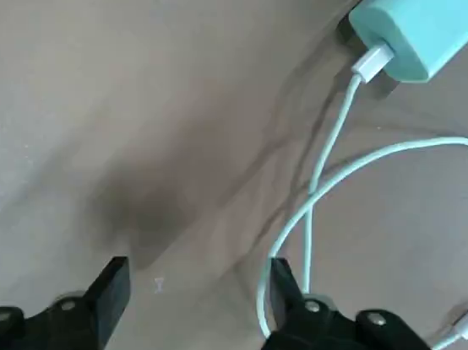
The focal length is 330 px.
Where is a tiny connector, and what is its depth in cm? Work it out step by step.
Position in the image: (379, 55)
Endpoints: (359, 75), (388, 46)
Span in pixels = √((388 - 359)² + (75 - 46)²) = 41 px
Physical span ≈ 1.7 cm
Distance = focal length · physical span / span in pixels = 330 · 1.7 / 41 = 13.7 cm
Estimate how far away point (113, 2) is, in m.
0.13
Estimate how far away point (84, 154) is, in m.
0.15
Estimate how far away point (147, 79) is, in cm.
14.1
